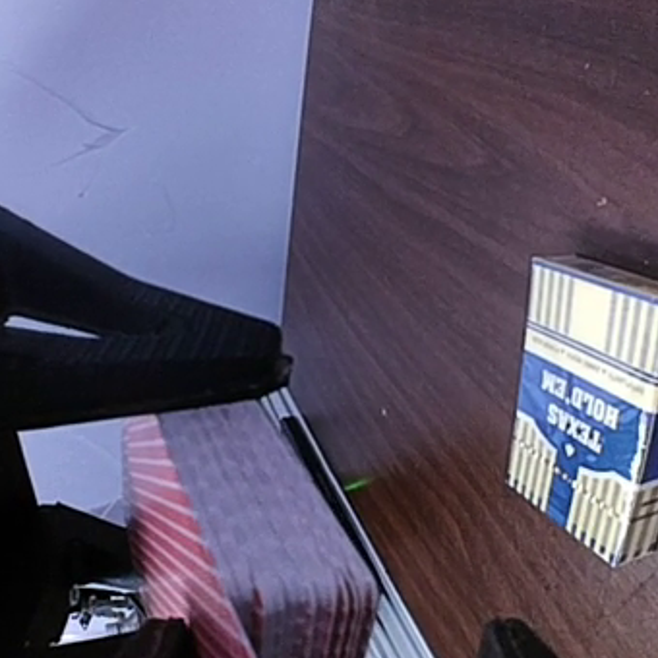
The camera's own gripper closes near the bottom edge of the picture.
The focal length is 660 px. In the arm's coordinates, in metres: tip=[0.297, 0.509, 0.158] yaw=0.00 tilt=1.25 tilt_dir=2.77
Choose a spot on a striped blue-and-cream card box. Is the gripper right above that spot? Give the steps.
Striped blue-and-cream card box: at (616, 337)
Spot straight below the gripper: (338, 656)
Offset right in the image ≈ -0.065 m (measured in the arm's xy plane; from this camera angle, the point appears right of the landing spot)
Offset up in the image ≈ 0.037 m
Image right, in the arm's axes = (cos(yaw), sin(yaw)) = (cos(0.00), sin(0.00)) = (1.000, 0.000)
Image up, in the arm's axes = (-sin(yaw), cos(yaw)) = (0.000, 1.000)
Move = offset right × image right + offset up × image up = -0.065 × (1.000, 0.000) + 0.037 × (0.000, 1.000) = (-0.065, 0.037) m
Target = tip + move = (0.297, 0.509) + (-0.065, 0.037) = (0.232, 0.546) m
Length of the move = √((-0.065)² + 0.037²) = 0.075 m
Lined up (within 0.02 m)? 0.075 ≥ 0.02, so no
